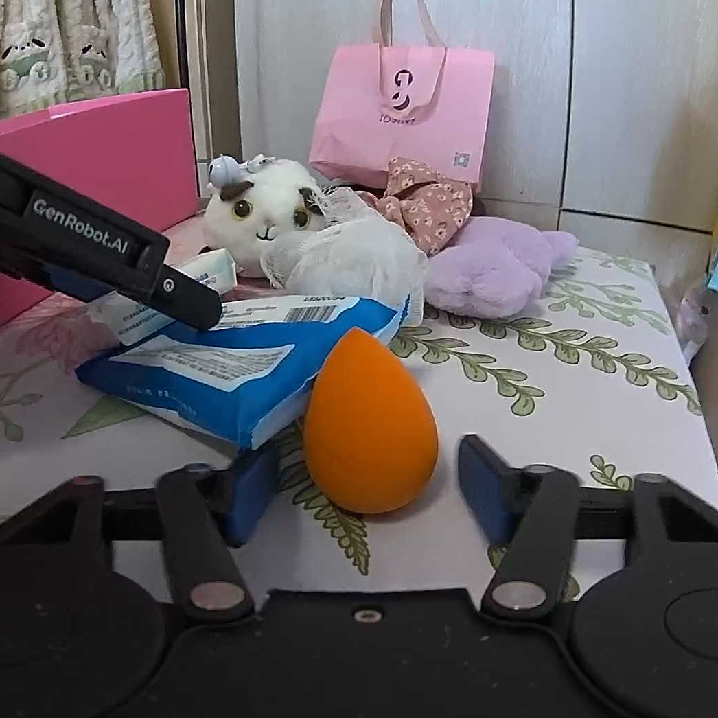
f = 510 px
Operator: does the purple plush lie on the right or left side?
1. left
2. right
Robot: 2
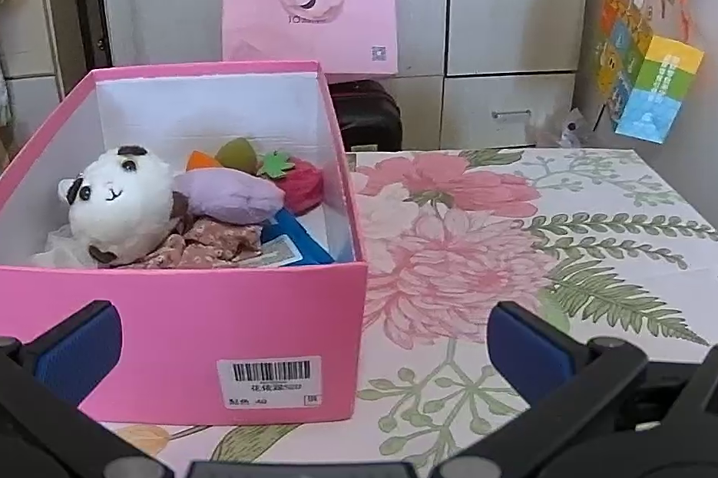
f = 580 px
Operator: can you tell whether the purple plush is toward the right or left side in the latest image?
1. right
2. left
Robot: 2
